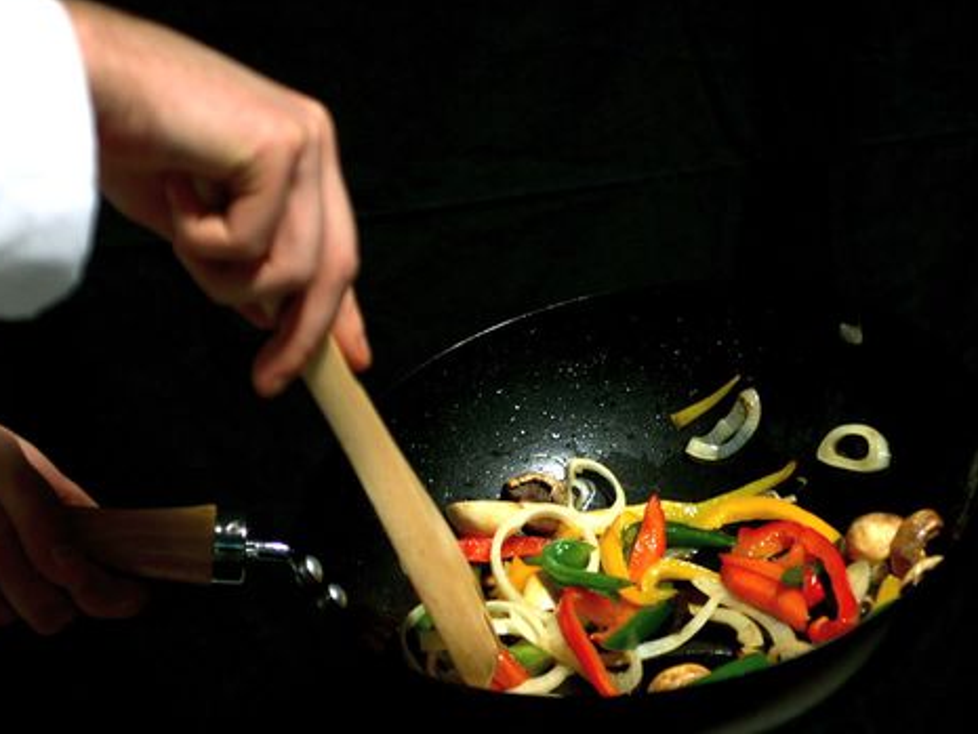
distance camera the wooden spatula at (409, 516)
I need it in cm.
89.7
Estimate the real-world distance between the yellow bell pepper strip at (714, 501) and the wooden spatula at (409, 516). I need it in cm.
18.7
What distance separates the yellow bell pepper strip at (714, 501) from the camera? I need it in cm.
102.9
